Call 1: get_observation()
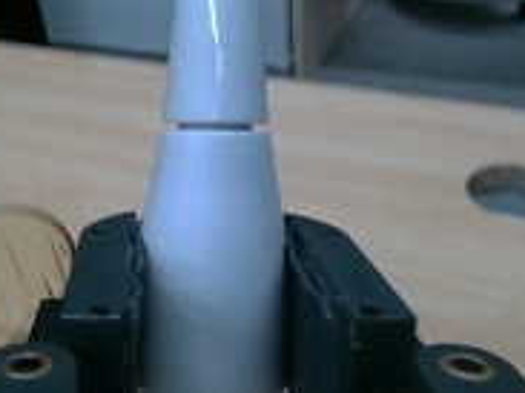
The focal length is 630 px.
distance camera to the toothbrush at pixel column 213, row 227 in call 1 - 89 mm.
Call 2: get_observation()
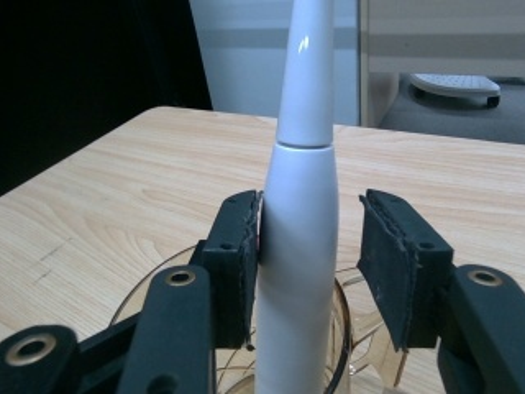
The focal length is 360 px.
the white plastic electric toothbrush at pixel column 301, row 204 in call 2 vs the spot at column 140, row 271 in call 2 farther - The spot at column 140, row 271 in call 2.
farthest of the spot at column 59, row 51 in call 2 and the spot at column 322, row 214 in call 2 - The spot at column 59, row 51 in call 2.
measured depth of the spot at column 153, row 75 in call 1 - 514 mm.
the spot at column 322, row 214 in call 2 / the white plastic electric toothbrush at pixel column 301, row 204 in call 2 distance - 6 mm.
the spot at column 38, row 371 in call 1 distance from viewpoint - 65 mm.
